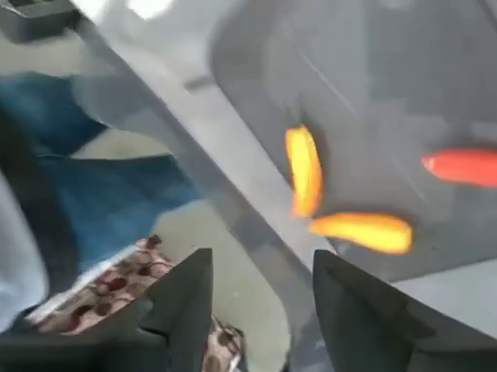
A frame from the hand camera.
Should the TCP slide left or right to align with the red pepper at [490, 168]? -> Right, as far as I can tell.
Along the gripper's pointing direction, how far is the fingertip plane from the red pepper at [490, 168], in inches? A rough figure will do. -> Close to 2 inches.
